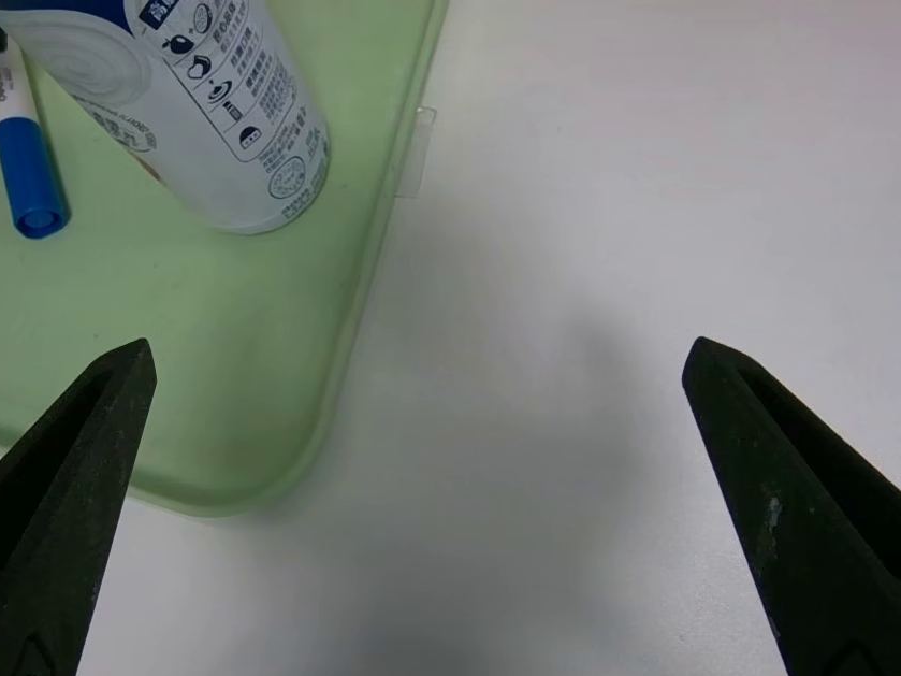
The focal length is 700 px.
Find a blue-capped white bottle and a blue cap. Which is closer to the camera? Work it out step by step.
Blue-capped white bottle: pixel (176, 68), depth ~ 14.1 cm
Blue cap: pixel (24, 157), depth ~ 22.9 cm
Compare the depths: 14.1 < 22.9
Answer: blue-capped white bottle
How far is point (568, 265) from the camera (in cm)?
19.8
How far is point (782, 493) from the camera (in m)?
0.086
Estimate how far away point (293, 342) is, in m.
0.210
